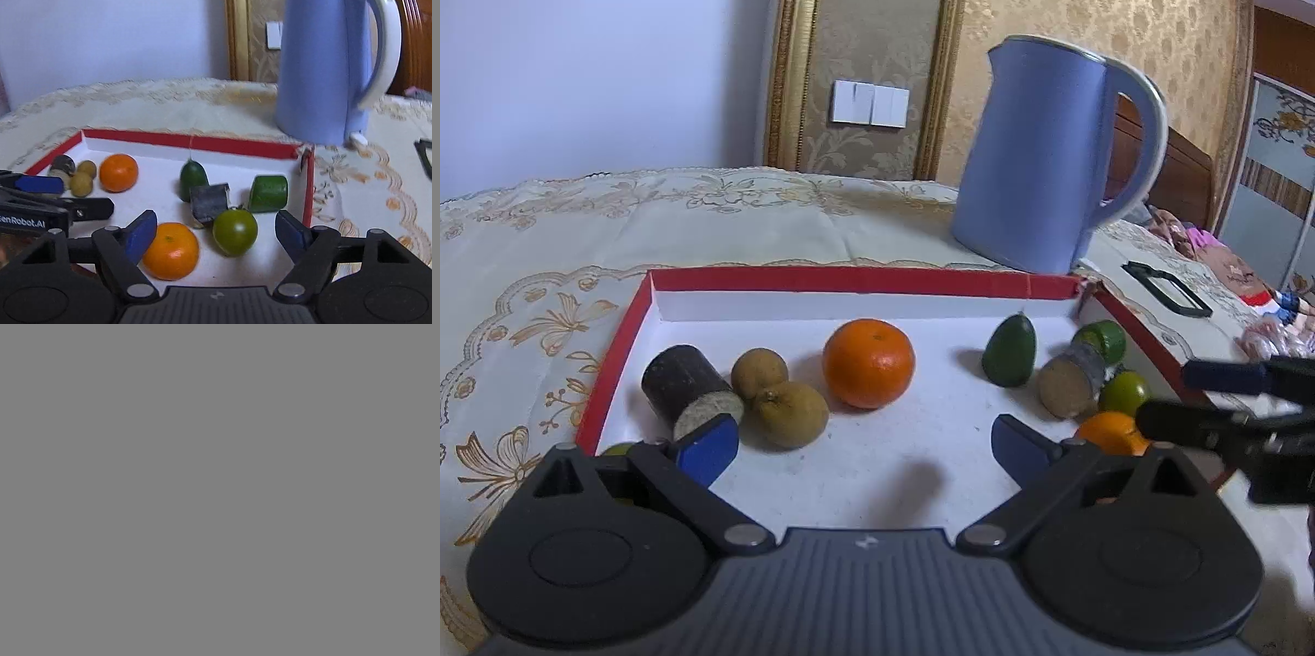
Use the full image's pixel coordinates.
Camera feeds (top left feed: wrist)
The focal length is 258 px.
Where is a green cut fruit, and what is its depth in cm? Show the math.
Pixel: (267, 194)
Edges: (249, 193), (288, 193)
Size in pixels = 288 - 249 = 39 px
Physical size: about 3.3 cm
Depth = focal length * physical size / size in pixels = 258 * 3.3 / 39 = 21.8 cm
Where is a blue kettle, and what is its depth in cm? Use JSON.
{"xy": [319, 62], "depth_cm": 29.0}
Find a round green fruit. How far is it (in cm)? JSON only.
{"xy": [235, 232], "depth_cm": 18.1}
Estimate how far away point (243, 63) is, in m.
0.831
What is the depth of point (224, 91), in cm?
55.6
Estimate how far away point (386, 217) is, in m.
0.207
